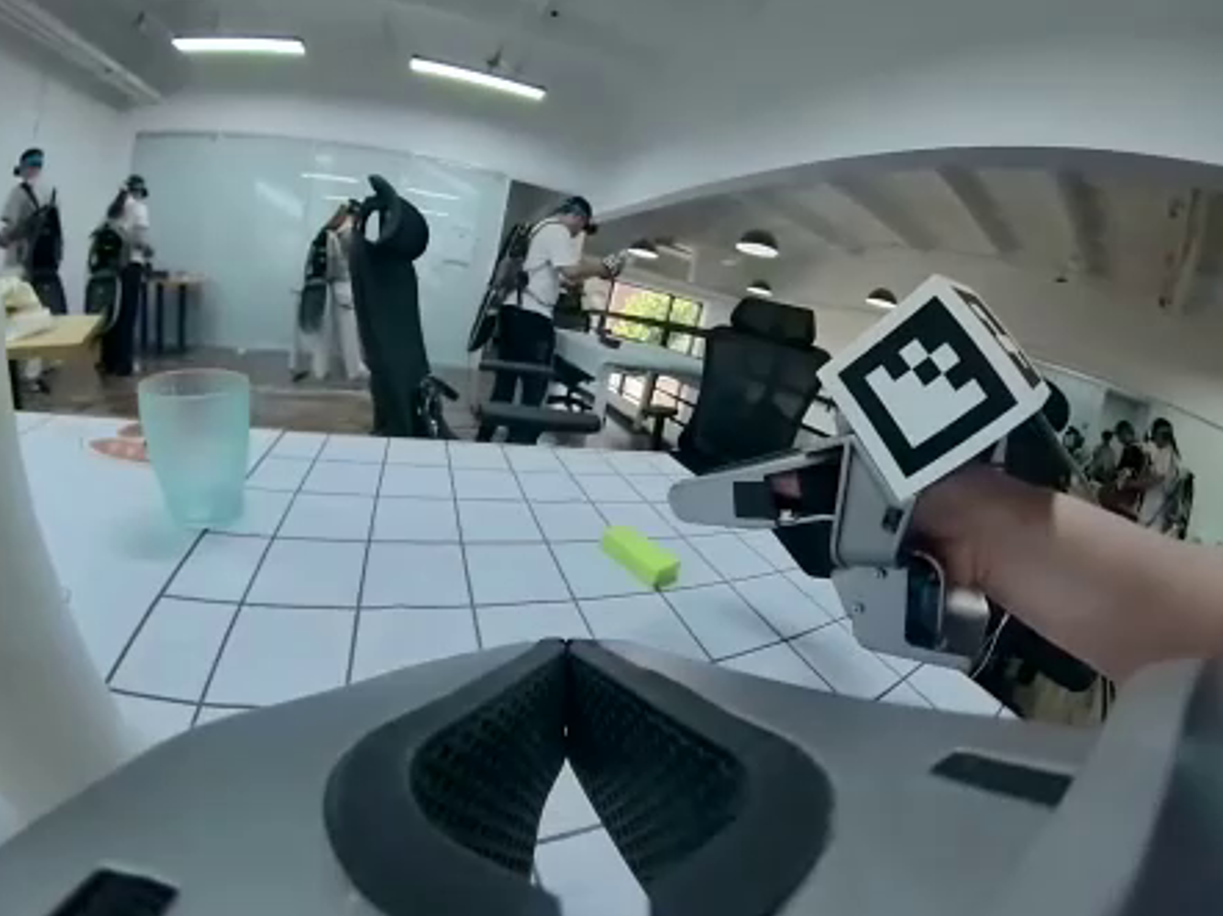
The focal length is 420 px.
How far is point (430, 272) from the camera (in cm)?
443.5
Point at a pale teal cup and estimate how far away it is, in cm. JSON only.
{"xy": [195, 446], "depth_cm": 22.1}
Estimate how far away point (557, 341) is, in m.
2.763
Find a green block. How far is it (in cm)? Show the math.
Pixel: (640, 557)
Endpoints: (608, 525), (674, 585)
Span in pixels = sqrt((674 - 608)^2 + (585 - 525)^2) = 89 px
True span: about 7.0 cm
Depth = focal length * true span / span in pixels = 420 * 7.0 / 89 = 33.0 cm
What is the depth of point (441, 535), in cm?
30.6
